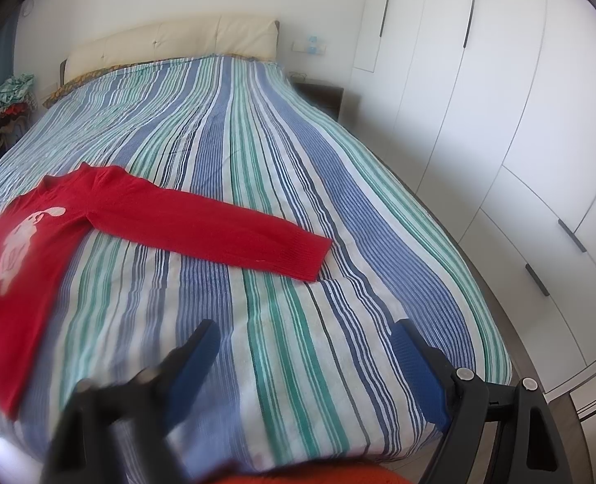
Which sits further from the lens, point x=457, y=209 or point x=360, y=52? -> Point x=360, y=52
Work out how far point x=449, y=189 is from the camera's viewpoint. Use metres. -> ~1.079 m
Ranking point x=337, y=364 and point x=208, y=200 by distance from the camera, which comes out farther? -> Point x=208, y=200
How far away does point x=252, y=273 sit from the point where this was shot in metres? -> ~0.265 m
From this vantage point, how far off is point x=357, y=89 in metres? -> ~1.748 m
